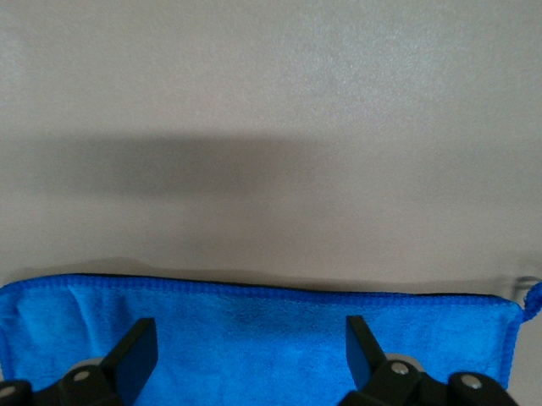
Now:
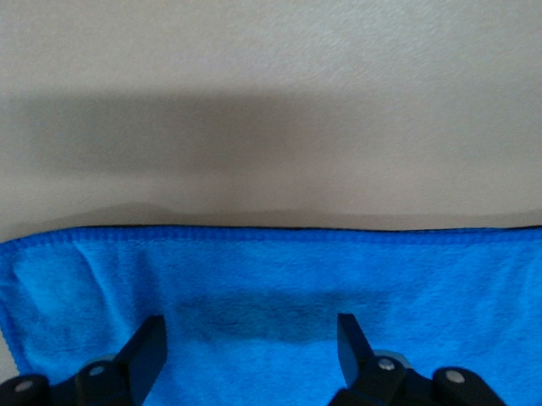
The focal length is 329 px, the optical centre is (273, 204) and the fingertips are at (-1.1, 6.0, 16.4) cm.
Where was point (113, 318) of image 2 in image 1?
[93, 350]
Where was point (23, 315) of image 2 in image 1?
[19, 343]
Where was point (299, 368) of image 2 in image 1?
[247, 403]
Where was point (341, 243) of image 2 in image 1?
[290, 299]
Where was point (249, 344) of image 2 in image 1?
[205, 380]
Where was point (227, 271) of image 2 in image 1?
[189, 317]
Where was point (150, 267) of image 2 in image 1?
[127, 310]
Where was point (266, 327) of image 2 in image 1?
[220, 366]
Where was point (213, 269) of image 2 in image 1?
[178, 314]
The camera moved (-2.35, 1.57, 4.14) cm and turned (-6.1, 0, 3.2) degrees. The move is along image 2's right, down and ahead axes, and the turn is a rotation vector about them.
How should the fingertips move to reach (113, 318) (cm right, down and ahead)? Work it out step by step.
Match in image 1: (93, 350)
Lens distortion: small
With the camera's turn undone = (93, 350) rotated by (6.1, 0, -3.2) degrees = (108, 319)
Shift in x = 108 - 113 = -5 px, too small to triangulate
Depth by eye ~ 16.2 cm
Right of the camera = (x - centre x) * depth / focal length = (113 - 273) * 16.2 / 329 = -7.9 cm
Down from the camera = (y - centre y) * depth / focal length = (318 - 204) * 16.2 / 329 = 5.6 cm
From the fingertips = (right, down, depth) - fingertips = (-7.9, 5.6, 16.2) - (-1.1, 6.0, 16.4) = (-6.8, -0.4, -0.2) cm
Between the fingers? no
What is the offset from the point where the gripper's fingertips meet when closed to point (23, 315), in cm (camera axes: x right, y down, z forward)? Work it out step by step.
Match in image 1: (19, 343)
Lens distortion: small, but the shift is too small to rely on once the turn is undone
Depth by eye ~ 16.0 cm
Right of the camera ~ -12.3 cm
Down from the camera ~ 5.5 cm
From the fingertips = (right, down, depth) - fingertips = (-12.3, 5.5, 16.0) - (-1.1, 6.0, 16.4) = (-11.2, -0.5, -0.4) cm
Between the fingers? no
